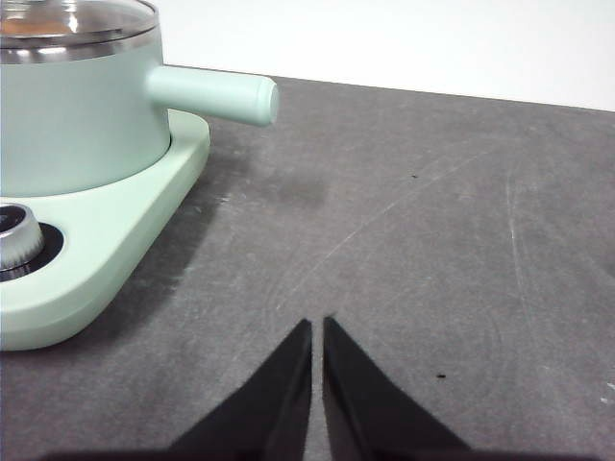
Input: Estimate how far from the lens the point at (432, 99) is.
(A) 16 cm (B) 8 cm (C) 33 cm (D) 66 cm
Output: (D) 66 cm
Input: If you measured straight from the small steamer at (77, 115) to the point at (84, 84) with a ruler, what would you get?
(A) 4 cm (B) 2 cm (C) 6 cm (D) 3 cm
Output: (B) 2 cm
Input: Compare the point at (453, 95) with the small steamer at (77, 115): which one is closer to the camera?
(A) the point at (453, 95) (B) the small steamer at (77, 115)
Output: (B) the small steamer at (77, 115)
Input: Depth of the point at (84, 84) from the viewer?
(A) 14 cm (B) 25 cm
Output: (B) 25 cm
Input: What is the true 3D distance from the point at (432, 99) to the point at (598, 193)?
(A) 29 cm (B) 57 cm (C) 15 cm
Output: (A) 29 cm
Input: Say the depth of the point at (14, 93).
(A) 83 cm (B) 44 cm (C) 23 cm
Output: (C) 23 cm
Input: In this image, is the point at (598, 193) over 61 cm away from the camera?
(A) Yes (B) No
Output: (B) No
